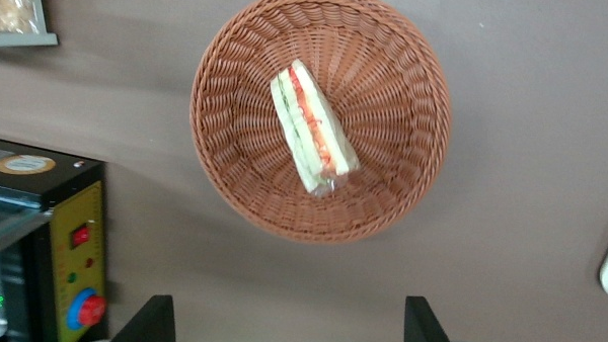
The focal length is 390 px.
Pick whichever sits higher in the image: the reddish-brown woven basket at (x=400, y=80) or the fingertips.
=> In the image, the reddish-brown woven basket at (x=400, y=80) appears higher than the fingertips.
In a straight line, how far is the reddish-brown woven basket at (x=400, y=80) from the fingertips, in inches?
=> About 13.8 inches straight-line.
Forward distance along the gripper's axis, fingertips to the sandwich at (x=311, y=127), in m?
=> 0.254 meters along the approach axis.
